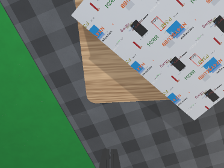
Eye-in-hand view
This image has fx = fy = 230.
Which object, the surface at 53,107 or the surface at 210,60, has more distance to the camera?

surface at 53,107

Let me know the depth of the surface at 153,26. Use m.

0.220

Is distance camera to the book at 179,16 smaller than 0.09 m? Answer yes or no.

No.

How far apart, point to point, are the surface at 74,52 and the book at 179,16 in m?

0.120

